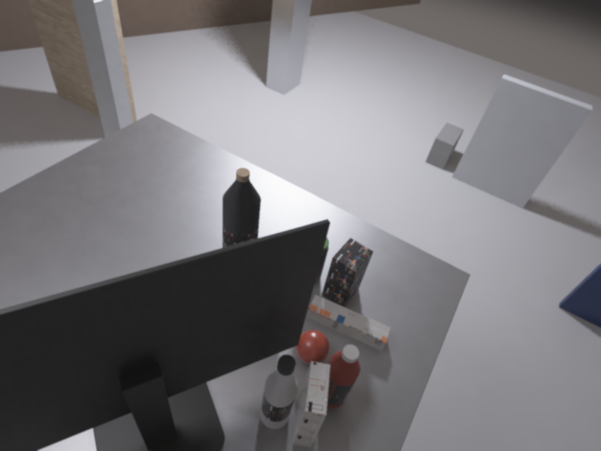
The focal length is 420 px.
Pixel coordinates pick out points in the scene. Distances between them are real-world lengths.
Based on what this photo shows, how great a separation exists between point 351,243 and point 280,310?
0.369 meters

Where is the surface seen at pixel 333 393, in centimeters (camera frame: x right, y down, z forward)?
(6.7, 33.4, 82.6)

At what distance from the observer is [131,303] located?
1.626ft

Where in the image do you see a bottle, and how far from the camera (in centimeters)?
(279, 394), 72.6 centimeters

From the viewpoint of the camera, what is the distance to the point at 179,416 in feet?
2.682

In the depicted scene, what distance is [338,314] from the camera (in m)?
0.993

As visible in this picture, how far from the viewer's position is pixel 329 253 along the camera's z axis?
3.855 ft

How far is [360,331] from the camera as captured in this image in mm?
970

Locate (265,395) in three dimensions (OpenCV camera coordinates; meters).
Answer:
(-0.064, 0.309, 0.755)

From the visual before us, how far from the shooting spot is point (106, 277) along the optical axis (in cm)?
102.5

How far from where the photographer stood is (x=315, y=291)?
107.9cm

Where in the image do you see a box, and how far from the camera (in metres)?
(312, 404), 0.700 metres

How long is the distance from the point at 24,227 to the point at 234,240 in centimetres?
58.4

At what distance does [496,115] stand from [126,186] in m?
2.190

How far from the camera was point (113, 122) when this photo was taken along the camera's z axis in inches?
82.32

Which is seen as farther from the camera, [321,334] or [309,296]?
[321,334]

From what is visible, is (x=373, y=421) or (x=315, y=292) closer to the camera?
(x=373, y=421)

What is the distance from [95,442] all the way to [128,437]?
2.26 inches

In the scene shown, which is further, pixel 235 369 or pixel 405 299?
pixel 405 299
